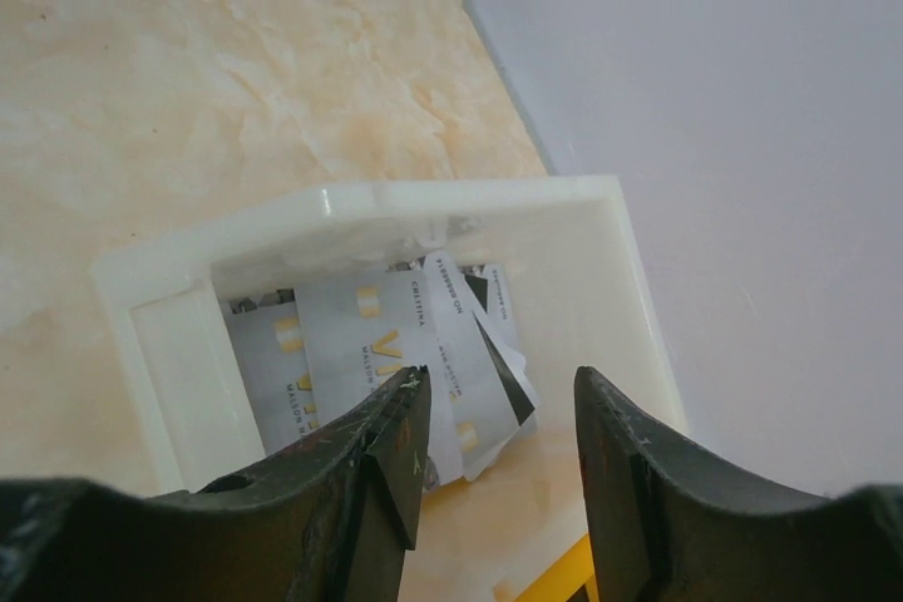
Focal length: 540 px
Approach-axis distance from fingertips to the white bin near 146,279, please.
1.1 cm.
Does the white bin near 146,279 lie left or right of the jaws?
Left.
